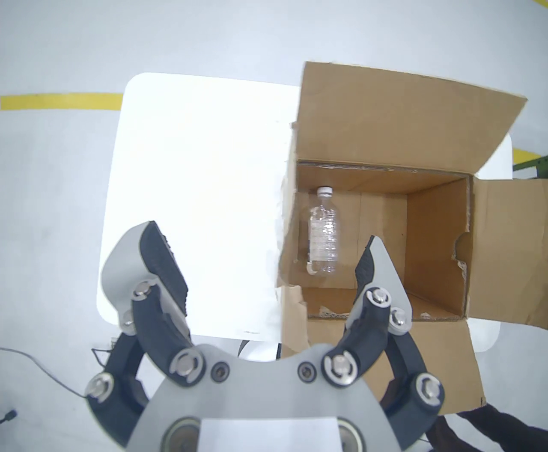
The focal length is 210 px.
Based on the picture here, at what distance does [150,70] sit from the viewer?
1.082 metres

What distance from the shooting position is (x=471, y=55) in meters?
1.138

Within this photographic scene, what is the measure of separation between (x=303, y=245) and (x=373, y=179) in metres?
0.191

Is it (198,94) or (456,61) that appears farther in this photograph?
(456,61)

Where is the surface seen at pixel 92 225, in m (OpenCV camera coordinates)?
(-0.934, -0.012, 1.051)

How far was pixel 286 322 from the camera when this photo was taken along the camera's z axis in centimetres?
21.1

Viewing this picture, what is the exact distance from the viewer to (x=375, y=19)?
3.717 feet

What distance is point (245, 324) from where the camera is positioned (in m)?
0.455

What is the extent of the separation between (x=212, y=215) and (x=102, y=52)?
1427mm

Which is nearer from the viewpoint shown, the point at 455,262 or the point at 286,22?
the point at 455,262

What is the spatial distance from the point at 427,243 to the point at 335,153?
28.2 centimetres

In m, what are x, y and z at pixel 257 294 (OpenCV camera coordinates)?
(-0.022, 0.149, 0.457)

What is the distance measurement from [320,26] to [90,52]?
53.29 inches

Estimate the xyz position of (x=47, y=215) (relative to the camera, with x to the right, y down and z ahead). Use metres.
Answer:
(-1.210, -0.069, 1.046)

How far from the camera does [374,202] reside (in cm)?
46.5

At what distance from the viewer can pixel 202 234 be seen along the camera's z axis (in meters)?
0.457

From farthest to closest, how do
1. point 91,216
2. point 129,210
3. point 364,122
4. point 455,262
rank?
point 91,216 → point 129,210 → point 455,262 → point 364,122

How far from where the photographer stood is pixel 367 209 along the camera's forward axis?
0.464m

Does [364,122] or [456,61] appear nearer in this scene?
[364,122]

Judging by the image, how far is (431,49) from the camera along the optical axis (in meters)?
1.135

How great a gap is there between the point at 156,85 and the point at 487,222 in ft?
2.331

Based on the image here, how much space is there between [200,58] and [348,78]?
125.2 cm

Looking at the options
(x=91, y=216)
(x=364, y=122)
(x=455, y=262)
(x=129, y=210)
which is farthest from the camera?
(x=91, y=216)
